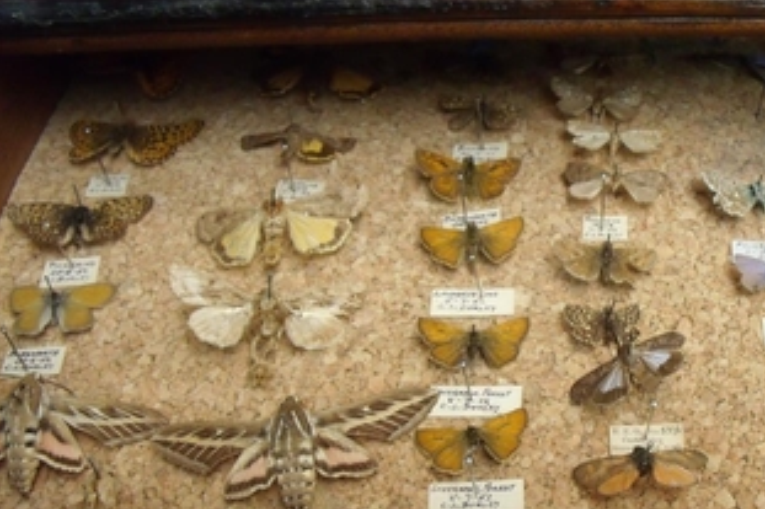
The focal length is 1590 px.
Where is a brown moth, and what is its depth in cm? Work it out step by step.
Pixel: (296, 446)
Edge pixels: (166, 458), (429, 411)
Span in the image = sqrt((429 - 166)^2 + (458 - 411)^2) = 267 px
Real span: about 6.9 cm
Distance = focal length * real span / span in the image = 1590 * 6.9 / 267 = 41.1 cm
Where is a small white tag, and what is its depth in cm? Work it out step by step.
Pixel: (475, 497)
Edge pixels: (426, 500), (522, 495)
Span in the image = sqrt((522 - 426)^2 + (500 - 495)^2) = 96 px
Real span: about 2.4 cm
Distance = focal length * real span / span in the image = 1590 * 2.4 / 96 = 39.8 cm
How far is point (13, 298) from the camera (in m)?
0.448
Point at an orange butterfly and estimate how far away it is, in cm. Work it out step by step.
Pixel: (638, 468)
Edge pixels: (571, 475), (707, 463)
Span in the image = sqrt((707 - 571)^2 + (475 - 463)^2) = 137 px
Real span: about 3.4 cm
Distance = focal length * real span / span in the image = 1590 * 3.4 / 137 = 39.5 cm
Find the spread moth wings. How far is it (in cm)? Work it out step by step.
Pixel: (77, 220)
Edge pixels: (13, 224), (151, 207)
Span in the image = sqrt((151 - 13)^2 + (224 - 207)^2) = 139 px
Real span: about 4.1 cm
Distance = focal length * real span / span in the image = 1590 * 4.1 / 139 = 46.9 cm
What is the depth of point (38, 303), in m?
0.445
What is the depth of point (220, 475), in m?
0.409
